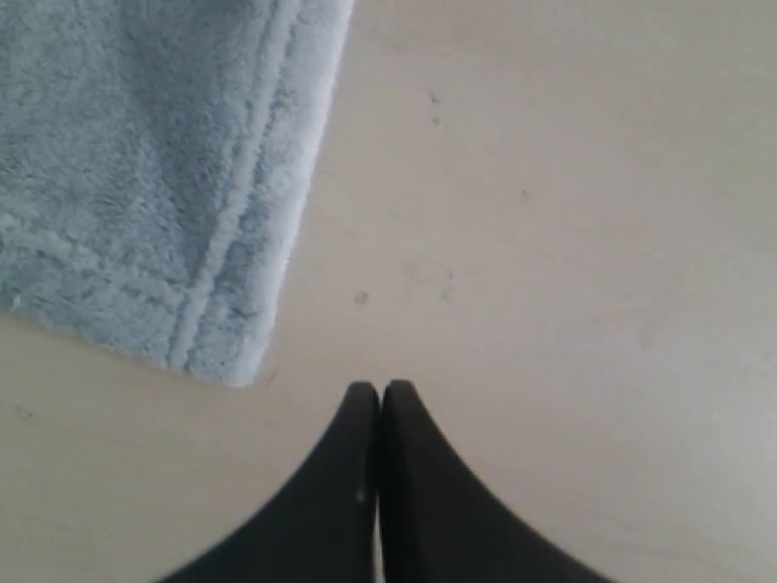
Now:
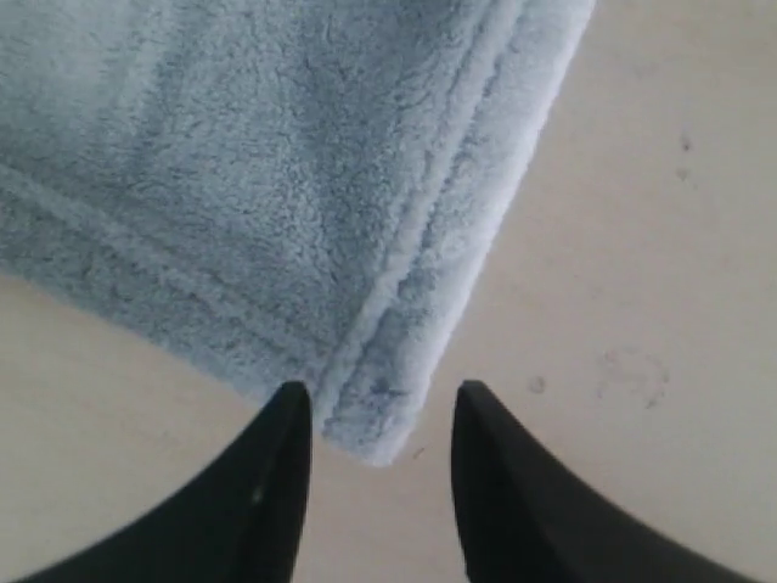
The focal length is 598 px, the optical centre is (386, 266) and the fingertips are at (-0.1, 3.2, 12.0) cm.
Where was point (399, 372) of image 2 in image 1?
[250, 296]
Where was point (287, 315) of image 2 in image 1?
[139, 262]
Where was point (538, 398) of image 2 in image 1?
[363, 308]
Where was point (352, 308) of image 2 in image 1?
[199, 246]
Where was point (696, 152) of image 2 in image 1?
[443, 106]
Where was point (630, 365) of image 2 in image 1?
[425, 270]
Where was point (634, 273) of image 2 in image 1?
[416, 196]
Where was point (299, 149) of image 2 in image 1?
[132, 109]
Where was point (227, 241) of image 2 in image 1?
[70, 200]
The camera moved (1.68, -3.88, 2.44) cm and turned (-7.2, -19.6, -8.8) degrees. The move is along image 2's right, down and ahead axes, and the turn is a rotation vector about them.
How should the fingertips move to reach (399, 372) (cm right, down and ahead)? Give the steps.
Match in image 1: (250, 296)
Lens distortion: small
Without the rotation = (250, 296) rotated by (7.2, 19.6, 8.8) degrees = (459, 215)
Shift in y = 215 - 372 = -157 px
Pixels from centre = 215 - 266 = -51 px
Depth = (focal length · move down - pixels from centre · move ahead) / shift = (598 · (-3.88) - (-51) · 2.44) / (-157) = (-2320.24 - (-124.44)) / (-157) = -2195.8 / (-157) = 14.0 cm
Right of the camera = (x - centre x) · depth / focal length = (399 - 386) · 14.0 / 598 = 0.3 cm
Down from the camera = (y - centre y) · depth / focal length = (372 - 266) · 14.0 / 598 = 2.5 cm
Offset = (right, down, depth) - fingertips = (0.3, 2.5, 14.0) - (-0.1, 3.2, 12.0) = (0.4, -0.7, 2.0) cm
Would the fingertips close on that exact spot? no
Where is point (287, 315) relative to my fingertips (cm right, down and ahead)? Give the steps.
Match in image 1: (139, 262)
Lens distortion: small
Without the rotation = (139, 262) rotated by (7.2, 19.6, 8.8) degrees = (363, 169)
Shift in y = 169 - 315 = -146 px
Pixels from centre = 169 - 266 = -97 px
Depth = (focal length · move down - pixels from centre · move ahead) / shift = (598 · (-3.88) - (-97) · 2.44) / (-146) = (-2320.24 - (-236.68)) / (-146) = -2083.56 / (-146) = 14.3 cm
Right of the camera = (x - centre x) · depth / focal length = (287 - 386) · 14.3 / 598 = -2.4 cm
Down from the camera = (y - centre y) · depth / focal length = (315 - 266) · 14.3 / 598 = 1.2 cm
Offset = (right, down, depth) - fingertips = (-2.4, 1.2, 14.3) - (-0.1, 3.2, 12.0) = (-2.3, -2.0, 2.3) cm
Would the fingertips close on that exact spot? no
